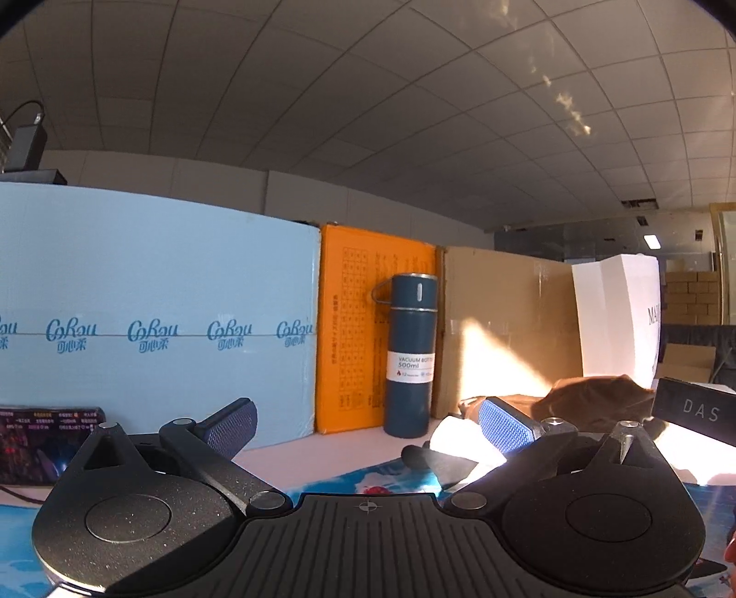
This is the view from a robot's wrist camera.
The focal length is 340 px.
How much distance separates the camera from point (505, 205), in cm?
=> It's roughly 435.6 cm from the lens.
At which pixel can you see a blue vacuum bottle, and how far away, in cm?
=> (410, 359), 42.9 cm
